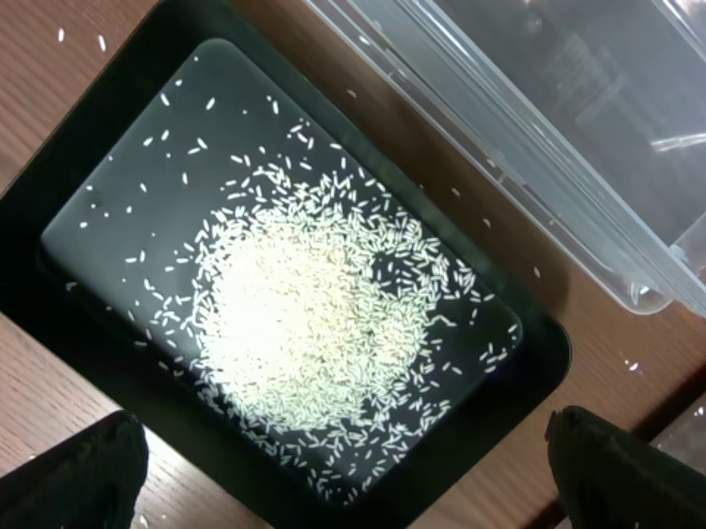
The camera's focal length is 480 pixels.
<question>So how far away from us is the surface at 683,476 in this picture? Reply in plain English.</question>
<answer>In this image, the depth of the surface at 683,476 is roughly 6.6 centimeters.</answer>
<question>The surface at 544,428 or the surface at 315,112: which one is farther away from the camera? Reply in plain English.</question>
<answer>When the surface at 544,428 and the surface at 315,112 are compared by camera distance, the farther is the surface at 544,428.</answer>
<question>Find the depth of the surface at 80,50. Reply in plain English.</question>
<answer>The surface at 80,50 appears at a camera distance of 25.1 centimeters.</answer>
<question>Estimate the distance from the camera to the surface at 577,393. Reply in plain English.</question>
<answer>Along the camera's viewing axis, the surface at 577,393 is 29.8 centimeters out.</answer>
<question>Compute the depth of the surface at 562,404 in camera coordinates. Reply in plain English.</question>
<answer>From where the picture was taken, the surface at 562,404 is about 29.9 centimeters away.</answer>
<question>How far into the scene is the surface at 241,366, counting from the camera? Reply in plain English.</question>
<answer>Measured from the camera, the surface at 241,366 is 28.3 centimeters away.</answer>
